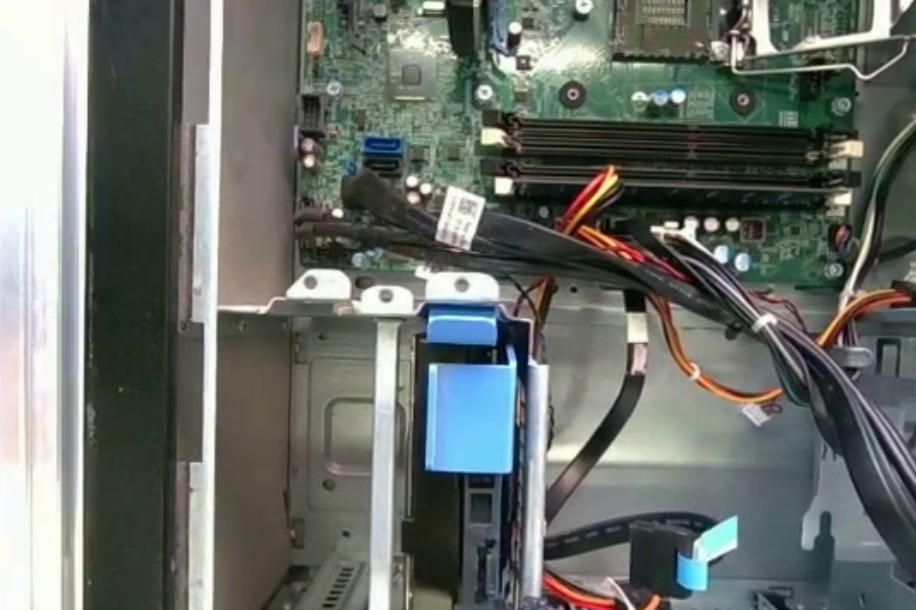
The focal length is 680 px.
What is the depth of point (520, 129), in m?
0.289
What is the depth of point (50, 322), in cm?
32.2
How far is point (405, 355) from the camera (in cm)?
17.0
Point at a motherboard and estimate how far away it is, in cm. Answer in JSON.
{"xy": [496, 65], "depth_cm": 29.8}
